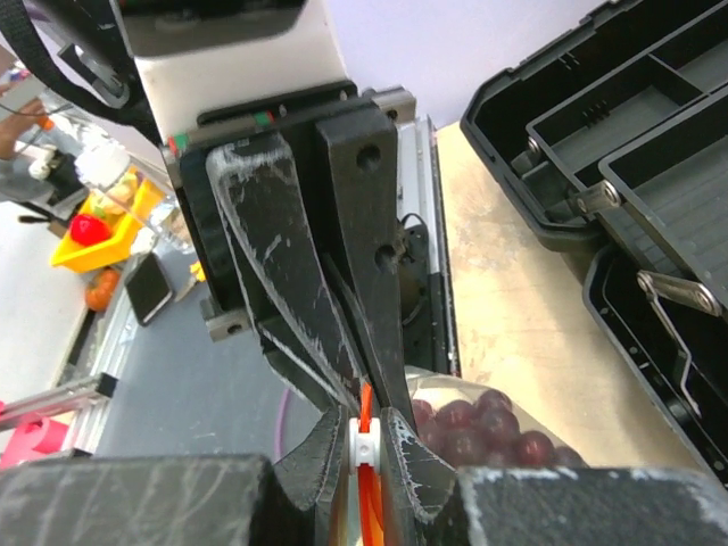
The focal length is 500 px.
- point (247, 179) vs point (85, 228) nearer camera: point (247, 179)
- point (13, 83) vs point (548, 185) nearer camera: point (548, 185)
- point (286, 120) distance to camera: 142 mm
